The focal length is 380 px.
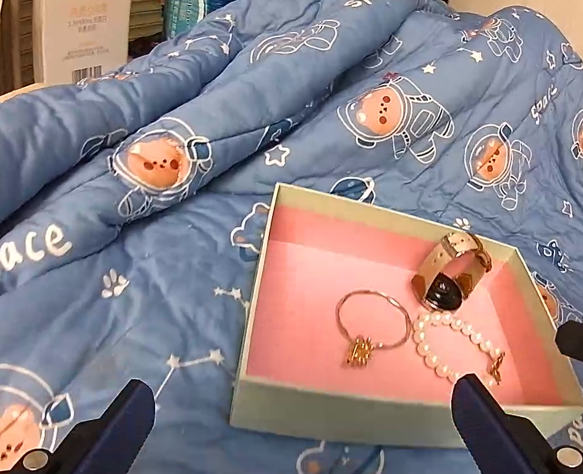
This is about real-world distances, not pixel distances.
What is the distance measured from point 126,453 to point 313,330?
0.15m

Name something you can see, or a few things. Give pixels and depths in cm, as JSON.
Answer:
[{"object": "quilt", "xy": [58, 301], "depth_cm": 17.1}, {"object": "pink-lined box", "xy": [386, 422], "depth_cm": 15.3}]

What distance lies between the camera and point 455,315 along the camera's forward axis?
261mm

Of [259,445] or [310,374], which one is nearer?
[259,445]

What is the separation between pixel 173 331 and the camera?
0.632 feet

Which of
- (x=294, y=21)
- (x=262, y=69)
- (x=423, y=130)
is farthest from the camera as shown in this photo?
(x=294, y=21)

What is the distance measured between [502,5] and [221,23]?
3.918ft

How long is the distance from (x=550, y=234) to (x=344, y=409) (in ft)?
1.27

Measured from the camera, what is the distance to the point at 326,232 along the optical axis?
273 mm

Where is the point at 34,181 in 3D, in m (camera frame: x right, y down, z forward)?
(-0.149, -0.036, 0.183)

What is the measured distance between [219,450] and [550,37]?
545 mm

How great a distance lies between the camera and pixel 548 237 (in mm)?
384

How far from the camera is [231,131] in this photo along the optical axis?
0.895 ft

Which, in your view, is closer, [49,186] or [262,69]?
[49,186]

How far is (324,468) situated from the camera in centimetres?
15.6

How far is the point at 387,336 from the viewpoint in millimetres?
231

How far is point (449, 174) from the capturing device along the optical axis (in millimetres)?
360

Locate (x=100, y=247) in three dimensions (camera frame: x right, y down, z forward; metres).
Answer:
(-0.118, 0.005, 0.213)
